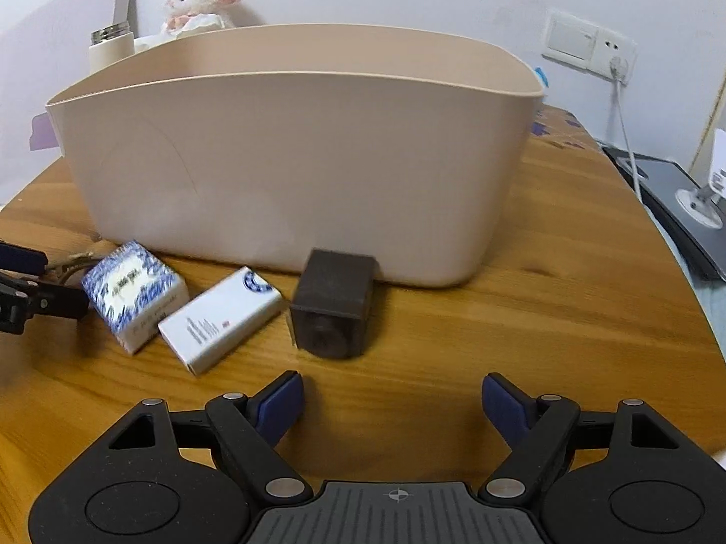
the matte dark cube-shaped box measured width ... 0.034 m
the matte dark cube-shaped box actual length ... 0.051 m
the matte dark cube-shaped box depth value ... 0.155 m
